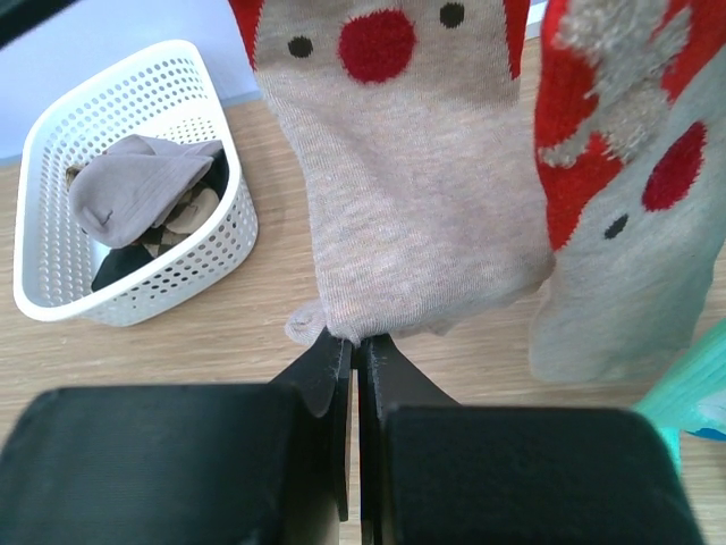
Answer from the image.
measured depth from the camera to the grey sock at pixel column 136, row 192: 40.9cm
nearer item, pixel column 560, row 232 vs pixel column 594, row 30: Pixel column 594, row 30
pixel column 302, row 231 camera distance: 45.0cm
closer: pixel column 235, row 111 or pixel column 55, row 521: Pixel column 55, row 521
